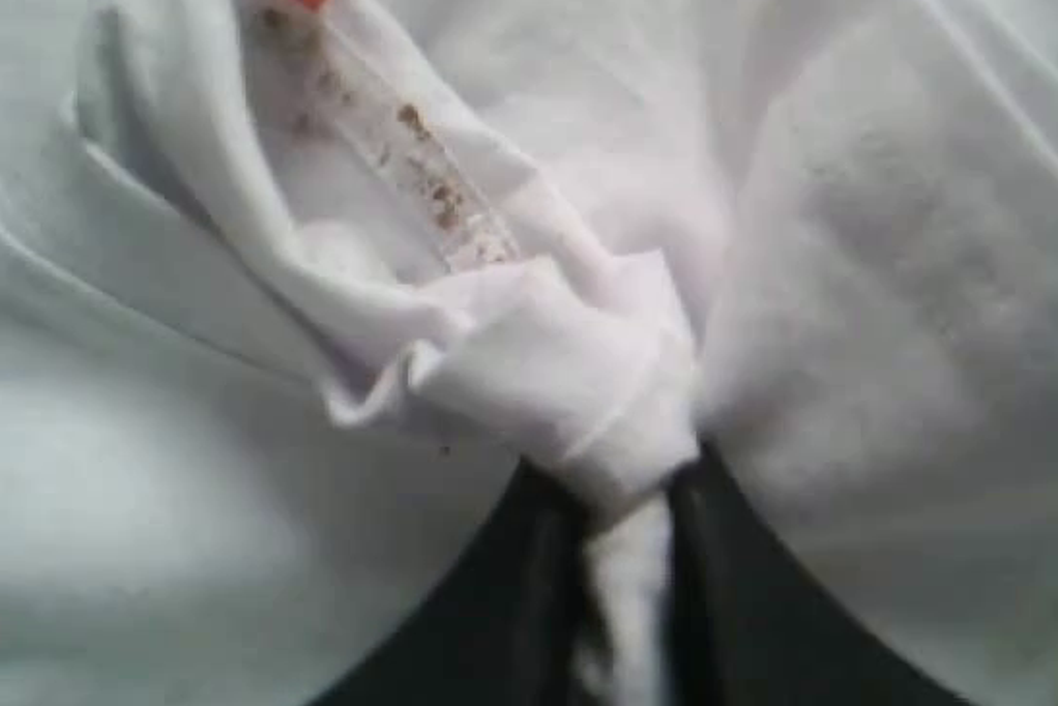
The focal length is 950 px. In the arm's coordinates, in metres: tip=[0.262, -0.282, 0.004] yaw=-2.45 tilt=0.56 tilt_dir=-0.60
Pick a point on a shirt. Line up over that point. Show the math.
Shirt: at (575, 364)
Where the gripper would land: (623, 518)
Gap right in the image ~ -0.003 m
Gap up in the image ~ 0.018 m
Image right, in the arm's axes = (cos(yaw), sin(yaw)) = (cos(-2.45), sin(-2.45)) = (-0.770, -0.638)
Image up, in the arm's axes = (-sin(yaw), cos(yaw)) = (0.638, -0.770)
Move = gap right * image right + gap up * image up = -0.003 * (-0.770, -0.638) + 0.018 * (0.638, -0.770) = (0.014, -0.012) m
New position = tip + move = (0.262, -0.282) + (0.014, -0.012) = (0.276, -0.294) m
Distance to move = sqrt(0.014**2 + (-0.012)**2) = 0.018 m
Lined up already (within 0.02 m)? 0.018 < 0.02, so yes
